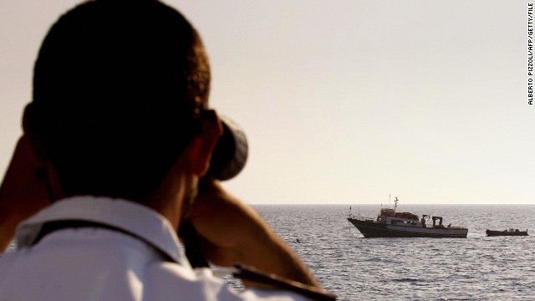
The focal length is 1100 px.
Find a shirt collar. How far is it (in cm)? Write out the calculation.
Pixel: (110, 217)
Endpoints: (22, 222), (174, 231)
Apparent size = √((174 - 22)² + (231 - 222)²) = 152 px
Actual size ≈ 13.7 cm
Distance = focal length · actual size / apparent size = 1100 · 13.7 / 152 = 99.1 cm
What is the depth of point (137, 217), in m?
0.982
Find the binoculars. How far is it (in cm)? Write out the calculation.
Pixel: (229, 152)
Endpoints: (221, 180), (236, 123)
Apparent size = √((236 - 221)² + (180 - 123)²) = 59 px
Actual size ≈ 6.7 cm
Distance = focal length · actual size / apparent size = 1100 · 6.7 / 59 = 124.9 cm
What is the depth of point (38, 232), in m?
0.997
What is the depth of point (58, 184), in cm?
107.1
